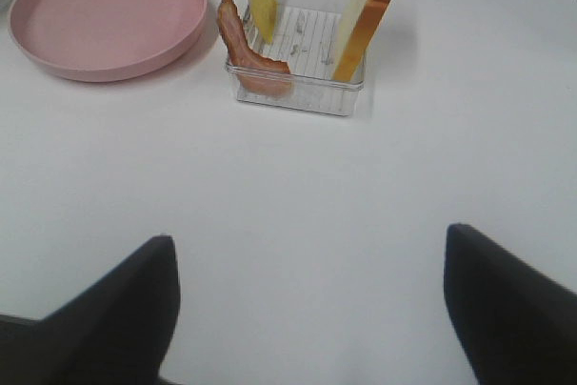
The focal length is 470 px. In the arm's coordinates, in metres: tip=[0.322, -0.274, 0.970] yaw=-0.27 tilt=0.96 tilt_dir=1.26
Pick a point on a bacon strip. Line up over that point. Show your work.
Bacon strip: pixel (242, 55)
Where the gripper would land: below the picture
Offset right in the picture ~ -0.040 m
Offset up in the picture ~ 0.278 m
Picture right, in the arm's axes = (cos(yaw), sin(yaw)) = (cos(-0.27), sin(-0.27)) = (0.964, -0.267)
Picture up, in the arm's axes = (-sin(yaw), cos(yaw)) = (0.267, 0.964)
Move = offset right * picture right + offset up * picture up = -0.040 * (0.964, -0.267) + 0.278 * (0.267, 0.964) = (0.036, 0.279) m
New position = tip + move = (0.322, -0.274) + (0.036, 0.279) = (0.358, 0.005) m
Length of the move = sqrt(0.036**2 + 0.279**2) = 0.281 m
Lined up before the move (within 0.02 m)? 0.281 >= 0.02, so no
